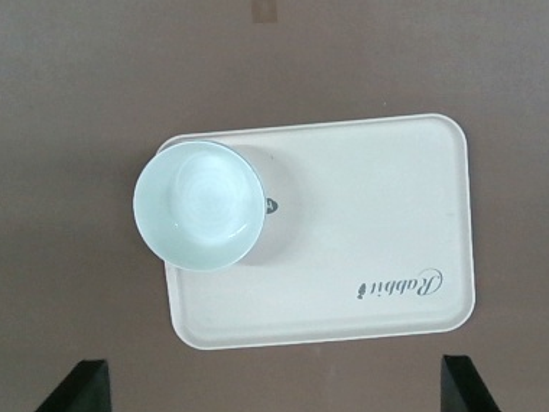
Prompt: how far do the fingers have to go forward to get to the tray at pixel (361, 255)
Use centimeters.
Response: 39.3 cm

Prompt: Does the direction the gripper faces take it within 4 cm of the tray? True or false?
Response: false

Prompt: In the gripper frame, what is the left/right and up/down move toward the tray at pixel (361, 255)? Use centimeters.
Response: right 5.8 cm, then down 7.1 cm

